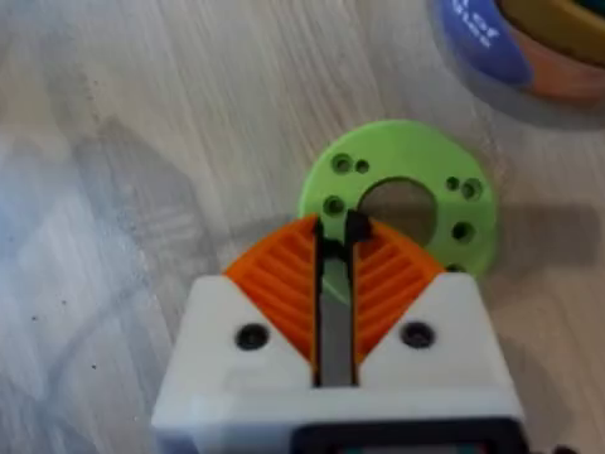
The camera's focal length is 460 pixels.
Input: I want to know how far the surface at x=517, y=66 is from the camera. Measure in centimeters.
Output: 18.7 centimeters
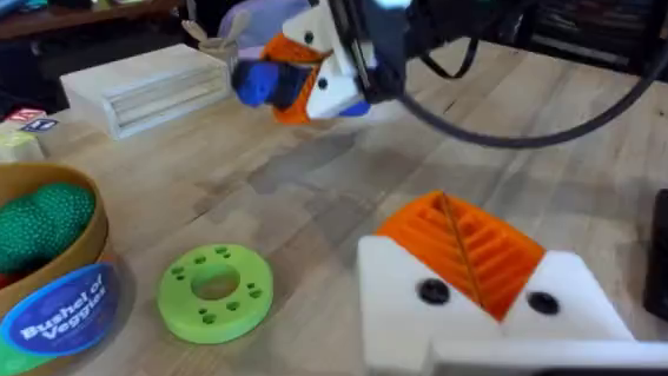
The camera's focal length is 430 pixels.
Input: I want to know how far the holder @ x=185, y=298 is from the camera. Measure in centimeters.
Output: 32.5 centimeters
